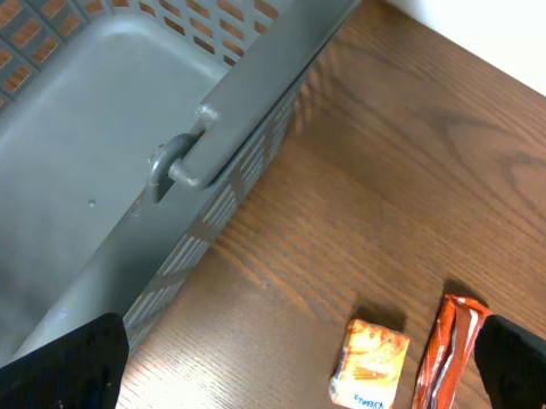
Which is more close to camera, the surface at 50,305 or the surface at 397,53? The surface at 50,305.
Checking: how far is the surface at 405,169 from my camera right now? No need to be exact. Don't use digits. Three hundred eighty-seven millimetres.
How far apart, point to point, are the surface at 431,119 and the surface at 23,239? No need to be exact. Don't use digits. Four hundred thirty-five millimetres.
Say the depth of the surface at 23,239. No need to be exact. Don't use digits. Three hundred sixty-nine millimetres.
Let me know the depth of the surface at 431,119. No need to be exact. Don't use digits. Three hundred ninety-eight millimetres.
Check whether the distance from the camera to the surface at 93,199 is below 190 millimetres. No.
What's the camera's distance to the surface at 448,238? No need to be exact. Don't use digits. Three hundred seventy-two millimetres.
